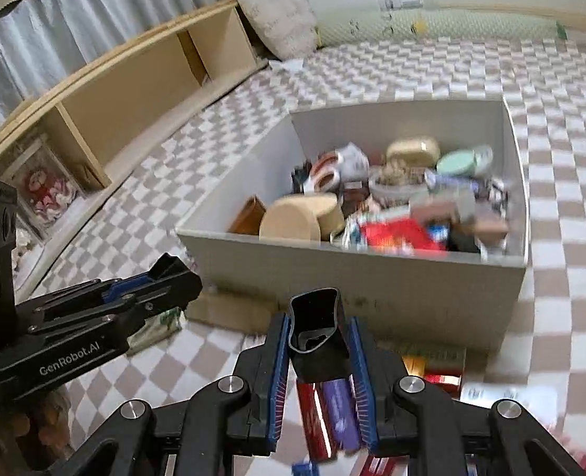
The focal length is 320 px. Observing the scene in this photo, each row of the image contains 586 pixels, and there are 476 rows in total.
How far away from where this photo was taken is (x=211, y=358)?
315 mm

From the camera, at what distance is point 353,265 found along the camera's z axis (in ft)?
0.714

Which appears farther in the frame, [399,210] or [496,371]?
[399,210]

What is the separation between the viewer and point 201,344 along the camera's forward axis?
0.333 m

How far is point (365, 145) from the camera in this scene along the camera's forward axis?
433 mm

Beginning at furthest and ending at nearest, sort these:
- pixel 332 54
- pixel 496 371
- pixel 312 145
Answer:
pixel 332 54 > pixel 312 145 > pixel 496 371

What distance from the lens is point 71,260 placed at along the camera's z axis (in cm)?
54.1

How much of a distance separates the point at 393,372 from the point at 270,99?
0.827 metres

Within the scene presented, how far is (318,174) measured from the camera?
41.2 centimetres

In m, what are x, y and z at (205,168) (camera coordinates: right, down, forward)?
(-0.181, -0.142, 0.637)

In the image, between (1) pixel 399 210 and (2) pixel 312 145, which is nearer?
(1) pixel 399 210

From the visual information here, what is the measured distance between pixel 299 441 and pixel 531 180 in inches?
15.93

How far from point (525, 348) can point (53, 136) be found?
3.029 feet

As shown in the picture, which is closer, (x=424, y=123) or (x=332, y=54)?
(x=424, y=123)

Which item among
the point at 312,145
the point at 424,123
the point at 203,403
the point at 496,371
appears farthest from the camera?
the point at 312,145

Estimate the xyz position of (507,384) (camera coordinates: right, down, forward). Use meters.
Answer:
(0.167, 0.117, 0.196)

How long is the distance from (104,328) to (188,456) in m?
0.095

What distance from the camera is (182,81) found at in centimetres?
107.6

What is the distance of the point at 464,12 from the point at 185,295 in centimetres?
116.1

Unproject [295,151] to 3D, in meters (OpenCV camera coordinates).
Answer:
(0.002, -0.130, 0.476)

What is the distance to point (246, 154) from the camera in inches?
15.28

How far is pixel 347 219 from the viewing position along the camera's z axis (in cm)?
32.6

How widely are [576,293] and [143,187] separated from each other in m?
0.752
